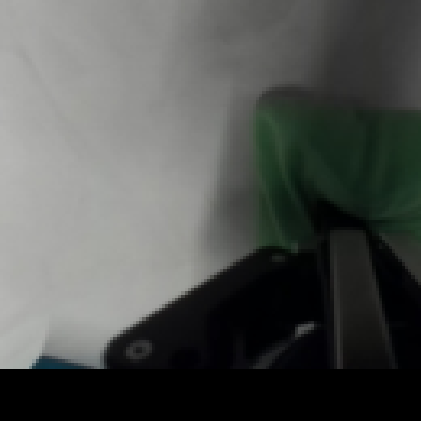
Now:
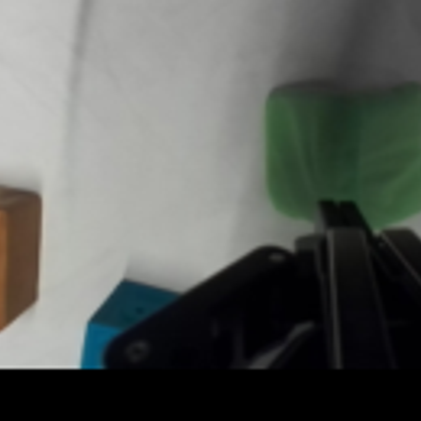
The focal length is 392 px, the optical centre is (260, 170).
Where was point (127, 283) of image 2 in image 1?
[49, 359]
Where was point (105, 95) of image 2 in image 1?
[13, 82]
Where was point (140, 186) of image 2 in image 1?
[70, 222]
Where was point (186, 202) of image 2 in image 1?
[139, 248]
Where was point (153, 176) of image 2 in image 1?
[90, 208]
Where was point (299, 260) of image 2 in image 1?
on the gripper
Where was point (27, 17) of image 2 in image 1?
out of view
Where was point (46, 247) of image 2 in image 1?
out of view
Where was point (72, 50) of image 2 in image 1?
out of view
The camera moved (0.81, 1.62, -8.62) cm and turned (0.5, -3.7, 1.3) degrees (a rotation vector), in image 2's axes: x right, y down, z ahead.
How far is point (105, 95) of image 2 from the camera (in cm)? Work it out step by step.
Match in image 1: (13, 82)
Lens distortion: small
Corrected for the turn = (13, 82) rotated by (-0.5, 3.7, -1.3) degrees = (46, 94)
Parallax in x = 46 - 105 = -59 px
Pixels from centre = 46 - 260 = -214 px
Depth = (focal length * move right - pixels from centre * move ahead) / parallax = (392 * 0.81 - (-214) * (-8.62)) / (-59) = (317.52 - 1844.68) / (-59) = -1527.16 / (-59) = 25.9 cm
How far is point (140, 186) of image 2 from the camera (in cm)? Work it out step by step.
Match in image 1: (70, 222)
Lens distortion: small
Corrected for the turn = (70, 222) rotated by (-0.5, 3.7, -1.3) degrees = (101, 228)
Parallax in y = 228 - 186 = 42 px
Pixels from centre = 228 - 170 = 58 px
Depth = (focal length * move down - pixels from centre * move ahead) / parallax = (392 * 1.62 - 58 * (-8.62)) / 42 = (635.04 - (-499.96)) / 42 = 1135 / 42 = 27.0 cm
